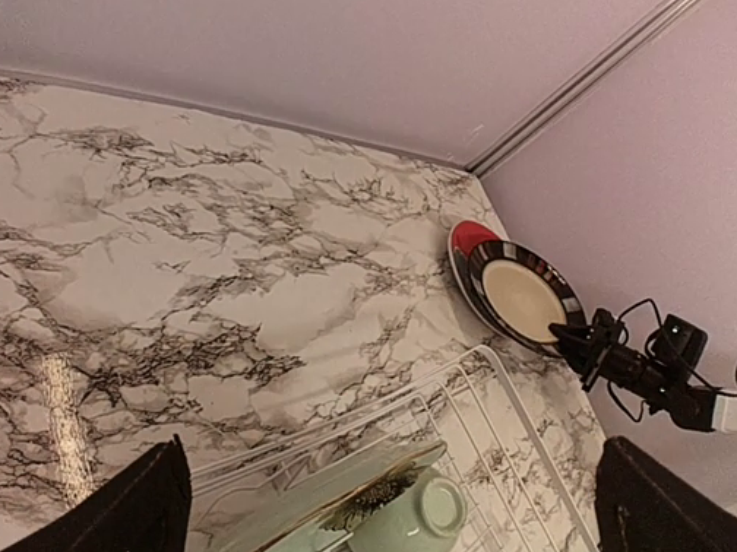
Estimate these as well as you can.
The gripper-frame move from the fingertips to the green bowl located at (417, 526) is 0.022 m right, 0.270 m down and 0.141 m forward.
